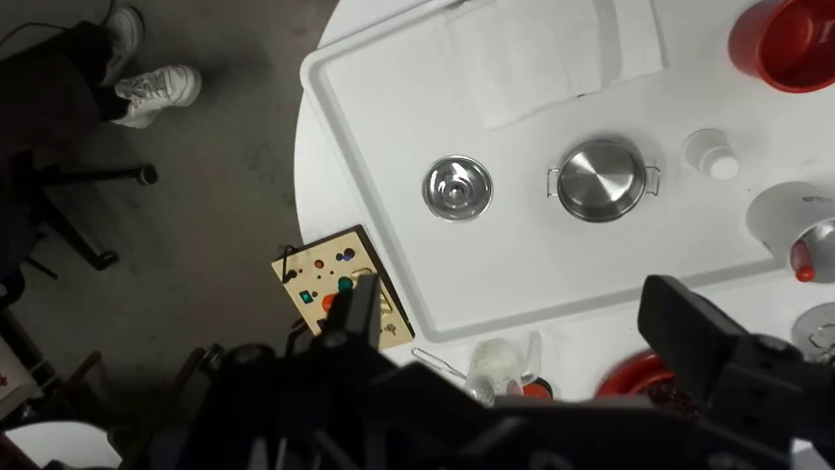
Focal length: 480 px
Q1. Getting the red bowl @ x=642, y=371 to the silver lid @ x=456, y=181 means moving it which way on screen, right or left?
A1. left

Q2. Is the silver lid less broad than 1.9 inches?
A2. No.

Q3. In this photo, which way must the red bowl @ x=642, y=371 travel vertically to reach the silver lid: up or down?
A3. up

